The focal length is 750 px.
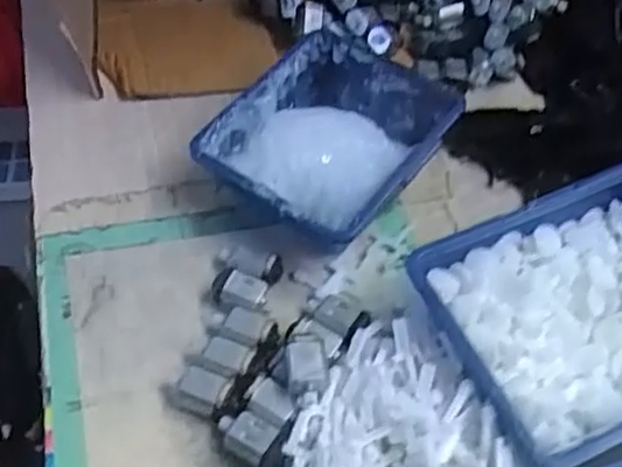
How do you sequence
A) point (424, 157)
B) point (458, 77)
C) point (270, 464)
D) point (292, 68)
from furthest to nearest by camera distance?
point (458, 77) → point (292, 68) → point (424, 157) → point (270, 464)

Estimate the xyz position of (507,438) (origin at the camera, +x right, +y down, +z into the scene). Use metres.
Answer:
(0.082, 0.086, 0.317)

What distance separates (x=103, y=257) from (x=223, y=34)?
229 mm

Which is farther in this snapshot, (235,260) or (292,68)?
(292,68)

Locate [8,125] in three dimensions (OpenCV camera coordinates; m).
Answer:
(-0.411, -0.147, 1.016)

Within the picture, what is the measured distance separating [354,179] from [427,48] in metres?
0.17

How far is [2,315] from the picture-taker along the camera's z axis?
696 mm

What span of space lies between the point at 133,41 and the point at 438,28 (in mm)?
225

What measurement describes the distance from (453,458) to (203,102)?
29.5 centimetres

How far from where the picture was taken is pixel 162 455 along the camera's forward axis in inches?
13.14

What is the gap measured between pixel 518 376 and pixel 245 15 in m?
0.35

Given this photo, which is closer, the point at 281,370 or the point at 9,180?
the point at 281,370

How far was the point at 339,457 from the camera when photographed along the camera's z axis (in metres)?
0.32

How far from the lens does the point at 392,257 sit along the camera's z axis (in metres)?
0.42

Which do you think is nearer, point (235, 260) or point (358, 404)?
point (358, 404)

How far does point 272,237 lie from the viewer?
1.402ft

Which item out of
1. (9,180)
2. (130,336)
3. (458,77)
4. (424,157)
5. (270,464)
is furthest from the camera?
(9,180)

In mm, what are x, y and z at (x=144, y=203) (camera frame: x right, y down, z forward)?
(-98, -17, 440)

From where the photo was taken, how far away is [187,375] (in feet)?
1.16

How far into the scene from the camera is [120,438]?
0.34 meters

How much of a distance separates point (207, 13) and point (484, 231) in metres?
0.31

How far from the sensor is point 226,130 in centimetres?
42.8

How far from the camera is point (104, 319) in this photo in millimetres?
382
